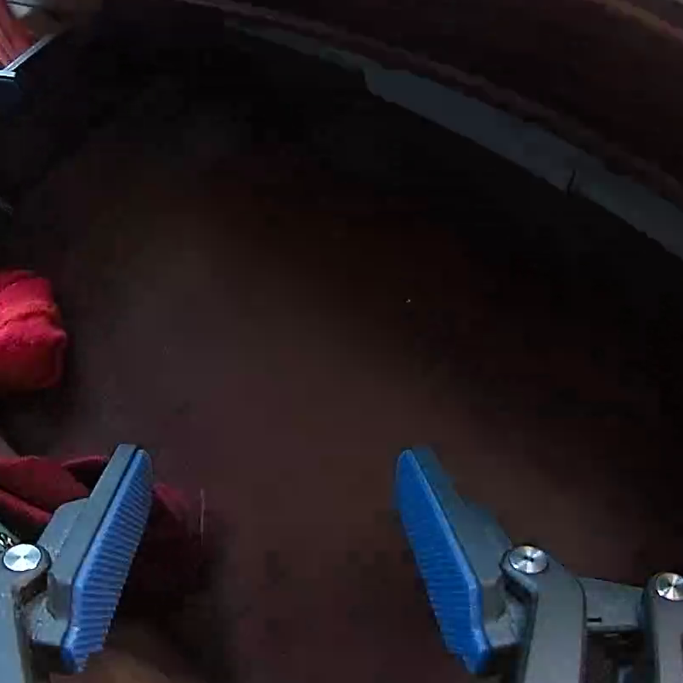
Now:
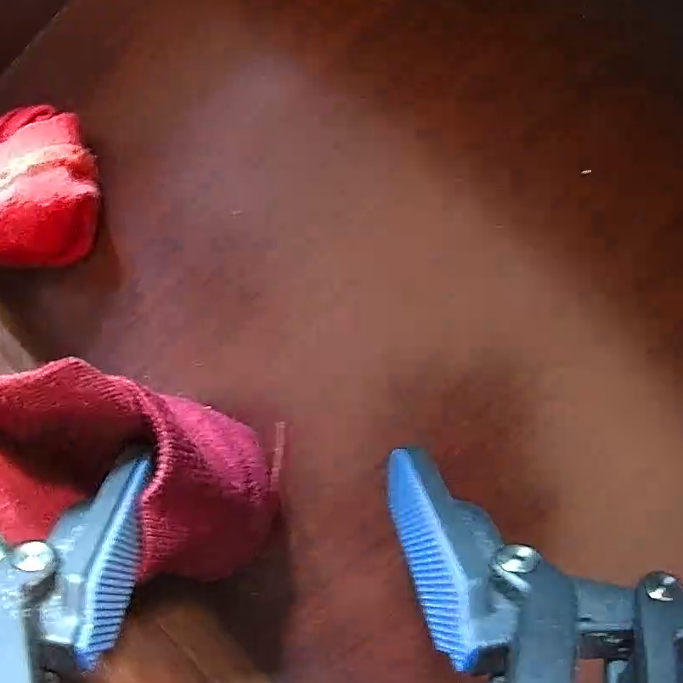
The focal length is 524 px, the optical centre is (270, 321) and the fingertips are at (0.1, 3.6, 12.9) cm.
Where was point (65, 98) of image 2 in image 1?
[38, 267]
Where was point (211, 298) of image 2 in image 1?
[151, 412]
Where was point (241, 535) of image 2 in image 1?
[183, 566]
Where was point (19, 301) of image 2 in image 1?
out of view
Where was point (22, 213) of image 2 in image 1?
[15, 347]
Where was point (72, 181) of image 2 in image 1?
[50, 327]
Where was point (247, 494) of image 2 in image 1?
[187, 533]
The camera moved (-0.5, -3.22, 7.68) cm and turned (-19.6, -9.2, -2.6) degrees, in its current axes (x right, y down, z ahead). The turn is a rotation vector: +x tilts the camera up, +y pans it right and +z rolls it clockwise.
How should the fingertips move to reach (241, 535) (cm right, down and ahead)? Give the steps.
In image 1: (183, 566)
Lens distortion: too large to triangulate
Depth by eye ≈ 13.1 cm
Right of the camera ≈ -0.8 cm
Down from the camera ≈ 5.7 cm
Offset = (right, down, depth) − fingertips = (-0.8, 5.7, 13.1) − (0.1, 3.6, 12.9) = (-0.9, 2.1, 0.2) cm
Between the fingers? no
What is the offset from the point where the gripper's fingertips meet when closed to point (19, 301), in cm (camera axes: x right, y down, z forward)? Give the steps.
In image 1: out of view, so can't triangulate
Depth by eye ≈ 18.3 cm
Right of the camera ≈ -9.6 cm
Down from the camera ≈ -0.7 cm
Offset = (right, down, depth) − fingertips = (-9.6, -0.7, 18.3) − (0.1, 3.6, 12.9) = (-9.7, -4.3, 5.4) cm
Between the fingers? no
